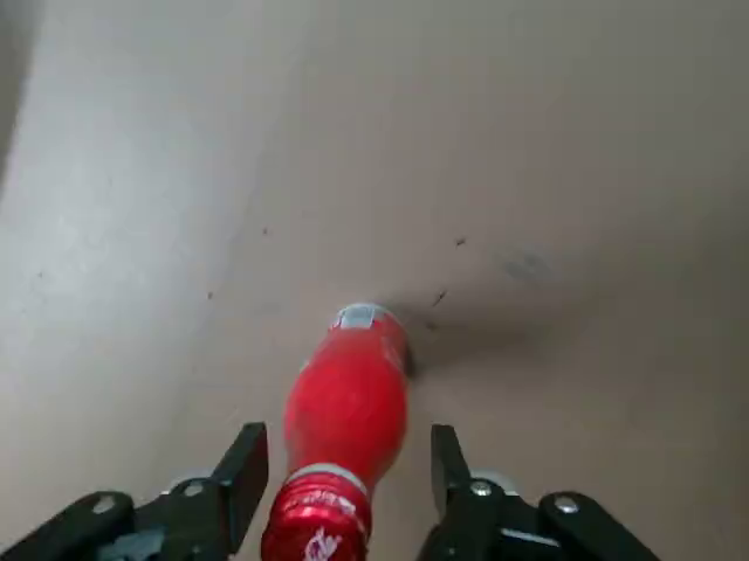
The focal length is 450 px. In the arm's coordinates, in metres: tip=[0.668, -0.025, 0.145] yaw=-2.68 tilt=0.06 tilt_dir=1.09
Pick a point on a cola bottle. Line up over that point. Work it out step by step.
Cola bottle: pixel (348, 399)
Where the gripper would land: (351, 440)
Error right in the image ≈ -0.002 m
Error up in the image ≈ 0.011 m
Image right, in the arm's axes = (cos(yaw), sin(yaw)) = (cos(-2.68), sin(-2.68)) = (-0.895, -0.445)
Image up, in the arm's axes = (-sin(yaw), cos(yaw)) = (0.445, -0.895)
Move = error right * image right + error up * image up = -0.002 * (-0.895, -0.445) + 0.011 * (0.445, -0.895) = (0.007, -0.009) m
Goal = tip + move = (0.668, -0.025) + (0.007, -0.009) = (0.675, -0.034) m
Distance to move = sqrt(0.007^2 + (-0.009)^2) = 0.011 m
Lined up already (within 0.02 m)? 0.011 < 0.02, so yes
